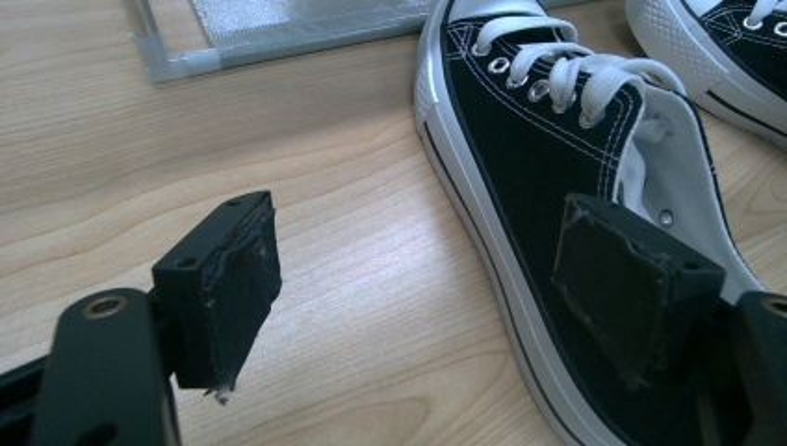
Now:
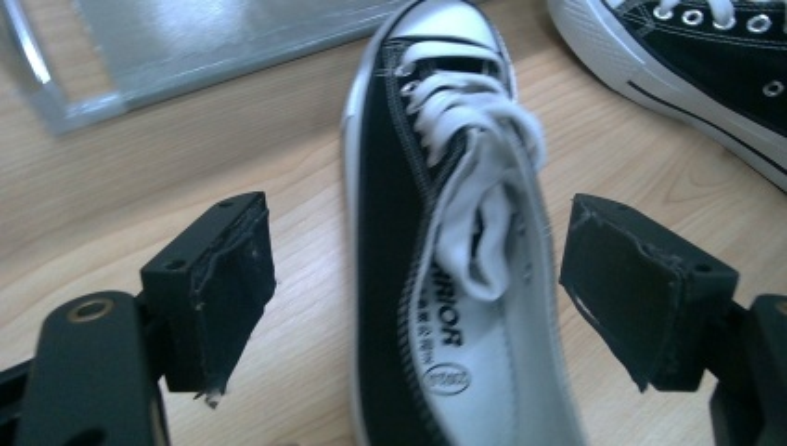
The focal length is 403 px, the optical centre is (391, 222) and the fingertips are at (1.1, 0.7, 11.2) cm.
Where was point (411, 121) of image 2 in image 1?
[520, 94]
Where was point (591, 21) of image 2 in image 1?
[673, 28]
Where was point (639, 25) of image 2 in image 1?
[726, 34]
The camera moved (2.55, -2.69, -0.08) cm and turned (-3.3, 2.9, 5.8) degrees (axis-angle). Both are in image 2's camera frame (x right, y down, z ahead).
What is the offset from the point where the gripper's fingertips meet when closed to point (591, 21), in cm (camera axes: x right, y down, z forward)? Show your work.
In image 1: (673, 28)
Lens distortion: small
Without the rotation = (673, 28) rotated by (3.3, -2.9, -5.8) degrees = (630, -21)
Shift in y = -21 - 21 = -42 px
Pixels from centre = -21 - 222 = -243 px
Depth = (focal length · move down - pixels from centre · move ahead) / shift = (403 · (-2.69) - (-243) · (-0.08)) / (-42) = (-1084.07 - 19.44) / (-42) = -1103.51 / (-42) = 26.3 cm
Right of the camera ≈ 13.1 cm
Down from the camera ≈ -13.3 cm
From the fingertips = (right, down, depth) - fingertips = (13.1, -13.3, 26.3) - (1.1, 0.7, 11.2) = (12.0, -14.0, 15.1) cm
Between the fingers? no
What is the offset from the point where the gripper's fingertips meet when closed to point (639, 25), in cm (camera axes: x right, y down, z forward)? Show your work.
In image 1: (726, 34)
Lens distortion: small
Without the rotation = (726, 34) rotated by (3.3, -2.9, -5.8) degrees = (681, -19)
Shift in y = -19 - 25 = -44 px
Pixels from centre = -19 - 222 = -241 px
Depth = (focal length · move down - pixels from centre · move ahead) / shift = (403 · (-2.69) - (-241) · (-0.08)) / (-44) = (-1084.07 - 19.28) / (-44) = -1103.35 / (-44) = 25.1 cm
Right of the camera ≈ 15.7 cm
Down from the camera ≈ -12.4 cm
From the fingertips = (right, down, depth) - fingertips = (15.7, -12.4, 25.1) - (1.1, 0.7, 11.2) = (14.6, -13.1, 13.9) cm
Between the fingers? no
